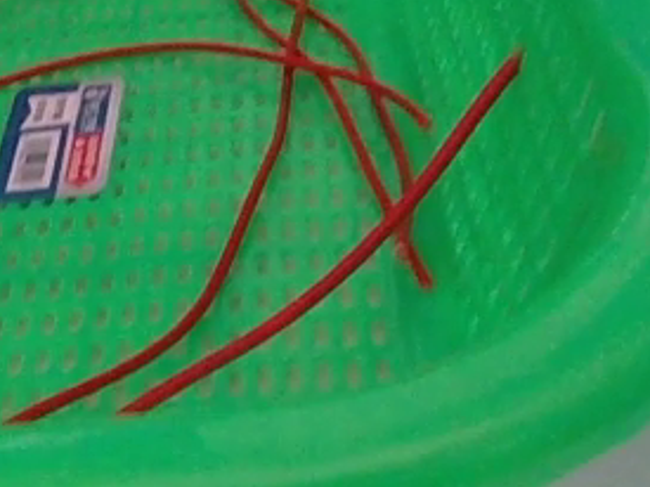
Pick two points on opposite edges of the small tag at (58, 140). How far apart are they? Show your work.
True size ≈ 3.5 cm
Edges: (0, 144), (115, 137)
Apparent size = sqrt((115 - 0)^2 + (144 - 137)^2) = 115 px
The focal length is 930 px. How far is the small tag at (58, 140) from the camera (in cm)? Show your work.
Depth = focal length * true size / apparent size = 930 * 3.5 / 115 = 28.3 cm
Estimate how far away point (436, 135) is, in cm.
23.9
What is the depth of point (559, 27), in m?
0.151
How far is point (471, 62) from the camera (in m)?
0.208
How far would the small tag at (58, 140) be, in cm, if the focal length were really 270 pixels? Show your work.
Depth = focal length * true size / apparent size = 270 * 3.5 / 115 = 8.2 cm
